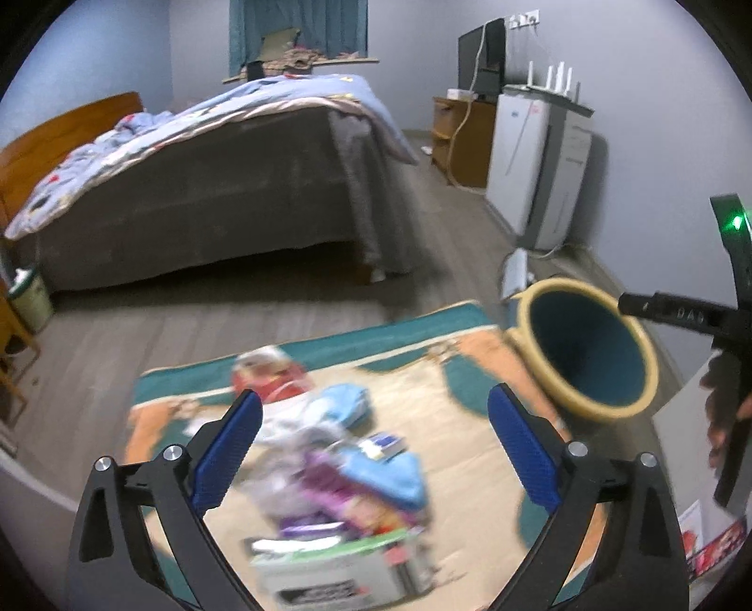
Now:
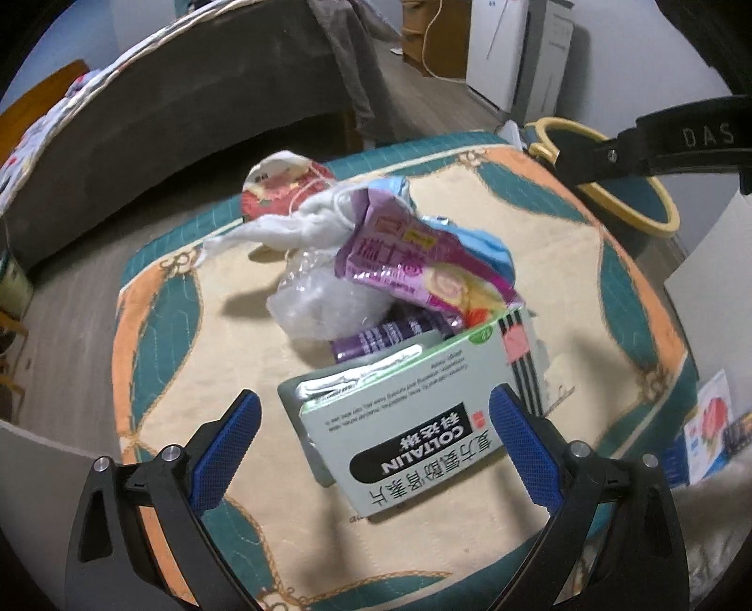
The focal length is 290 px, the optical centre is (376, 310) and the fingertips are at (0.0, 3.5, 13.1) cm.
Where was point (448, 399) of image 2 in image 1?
[343, 577]
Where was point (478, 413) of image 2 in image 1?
[364, 586]
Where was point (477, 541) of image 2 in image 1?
out of view
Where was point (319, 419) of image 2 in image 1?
[260, 569]
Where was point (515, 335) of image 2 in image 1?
[397, 552]
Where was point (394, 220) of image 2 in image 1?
[329, 470]
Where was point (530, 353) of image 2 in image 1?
[407, 561]
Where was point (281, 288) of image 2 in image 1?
[253, 473]
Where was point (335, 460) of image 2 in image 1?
[271, 588]
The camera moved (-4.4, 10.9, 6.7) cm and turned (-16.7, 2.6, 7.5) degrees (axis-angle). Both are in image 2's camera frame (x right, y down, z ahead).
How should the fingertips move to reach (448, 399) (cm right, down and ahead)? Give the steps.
In image 1: (343, 577)
Lens distortion: noticeable, but triangulation still works here
Corrected for the turn = (343, 577) rotated by (16.7, -2.6, -7.5) degrees = (361, 454)
Disparity in x = 361 − 448 = -87 px
Pixels from centre = 361 − 376 = -15 px
Depth = (focal length × move right − pixels from centre × move ahead) ÷ disparity = (290 × (-4.4) − (-15) × 6.7) ÷ (-87) = (-1276 − (-100.5)) ÷ (-87) = -1175.5 ÷ (-87) = 13.5 cm
Right of the camera ≈ 3.5 cm
Down from the camera ≈ 4.4 cm
Offset = (right, down, depth) − fingertips = (3.5, 4.4, 13.5) − (0.0, 3.5, 13.1) = (3.5, 0.9, 0.4) cm
If I closed now, would that point be between the fingertips? maybe
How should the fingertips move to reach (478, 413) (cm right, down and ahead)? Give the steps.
In image 1: (364, 586)
Lens distortion: noticeable, but triangulation still works here
Corrected for the turn = (364, 586) rotated by (16.7, -2.6, -7.5) degrees = (379, 457)
Disparity in x = 379 − 478 = -99 px
Pixels from centre = 379 − 376 = 3 px
Depth = (focal length × move right − pixels from centre × move ahead) ÷ disparity = (290 × (-4.4) − 3 × 6.7) ÷ (-99) = (-1276 − 20.1) ÷ (-99) = -1296.1 ÷ (-99) = 13.1 cm
Right of the camera ≈ 5.1 cm
Down from the camera ≈ 5.1 cm
Offset = (right, down, depth) − fingertips = (5.1, 5.1, 13.1) − (0.0, 3.5, 13.1) = (5.1, 1.6, 0.0) cm
If I closed now, would that point be between the fingertips? no
